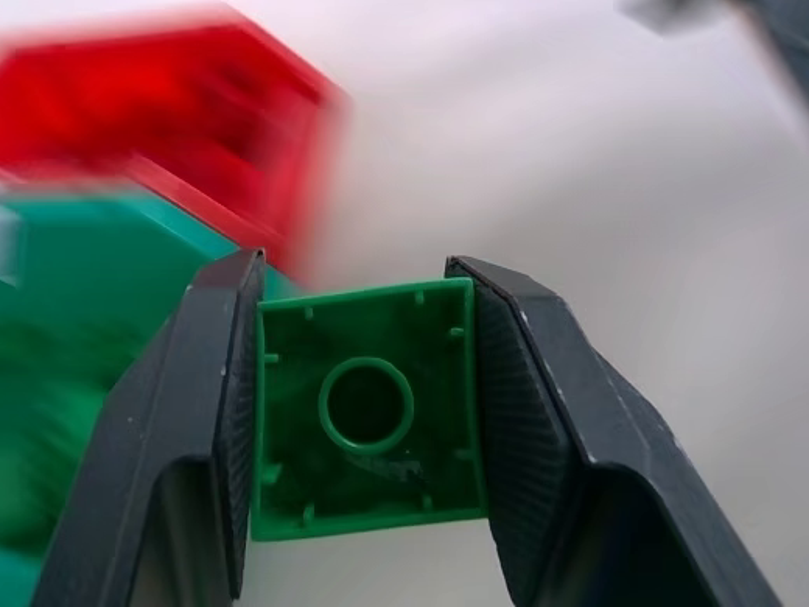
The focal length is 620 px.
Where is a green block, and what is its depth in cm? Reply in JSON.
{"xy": [367, 444], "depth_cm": 8.0}
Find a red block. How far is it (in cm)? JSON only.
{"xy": [209, 115], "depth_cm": 32.3}
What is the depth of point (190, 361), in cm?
6.5
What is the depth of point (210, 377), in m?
0.063
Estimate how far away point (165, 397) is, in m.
0.061
